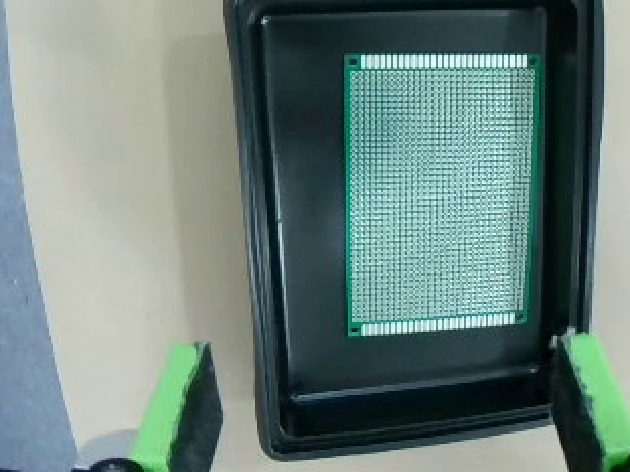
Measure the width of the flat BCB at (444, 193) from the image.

3.1 in or so.

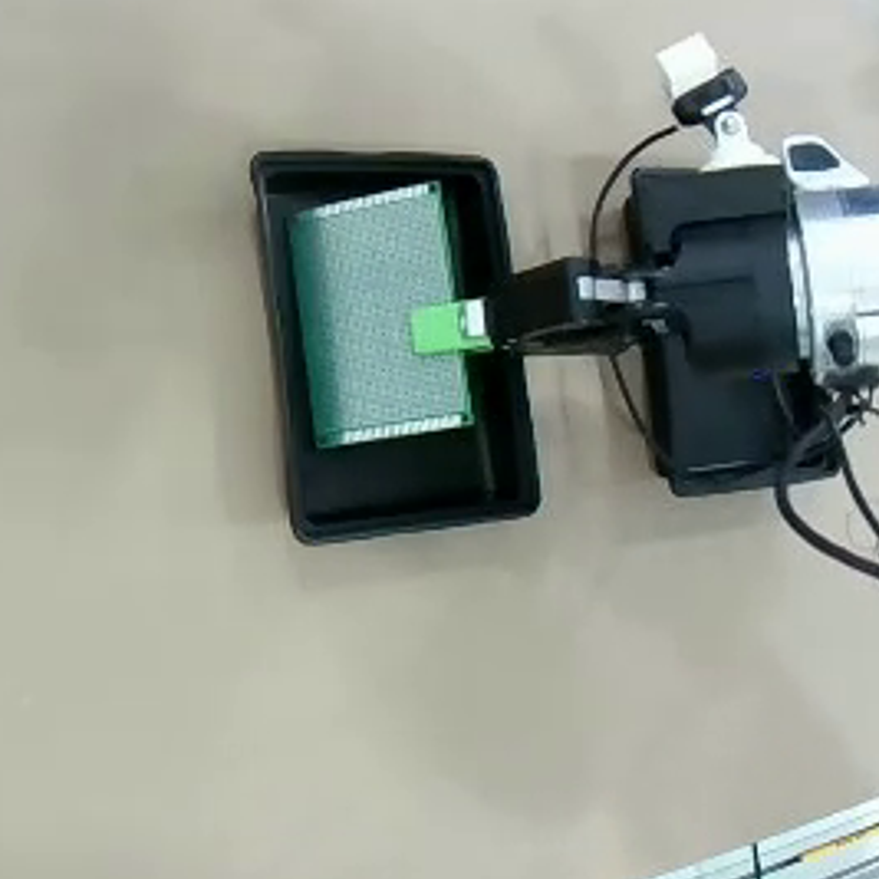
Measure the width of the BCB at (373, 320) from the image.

2.7 in or so.

